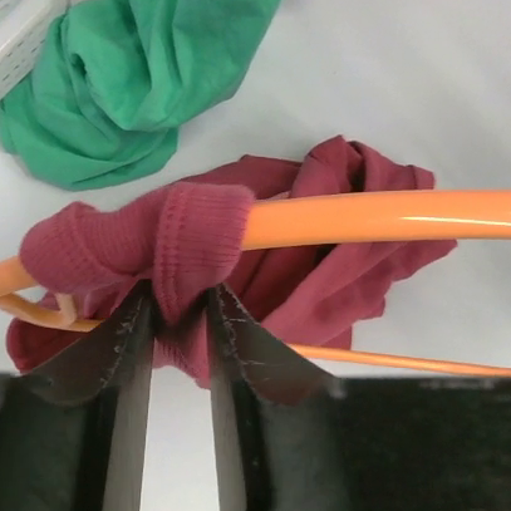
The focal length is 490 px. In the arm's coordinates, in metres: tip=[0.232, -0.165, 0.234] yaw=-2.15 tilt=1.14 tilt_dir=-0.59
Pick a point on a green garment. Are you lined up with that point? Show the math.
Green garment: at (156, 52)
Where the gripper would land if lowered vertically: (179, 289)
Error right in the image ≈ -0.014 m
Error up in the image ≈ 0.167 m
Image right, in the arm's axes = (cos(yaw), sin(yaw)) = (cos(-2.15), sin(-2.15)) = (-0.547, -0.837)
Image up, in the arm's axes = (-sin(yaw), cos(yaw)) = (0.837, -0.547)
Move = error right × image right + error up × image up = -0.014 × (-0.547, -0.837) + 0.167 × (0.837, -0.547) = (0.147, -0.080) m
Target = tip + move = (0.232, -0.165) + (0.147, -0.080) = (0.379, -0.245) m
Distance to move = √(0.147² + (-0.080)²) = 0.167 m
Lined up (within 0.02 m)? 0.167 ≥ 0.02, so no
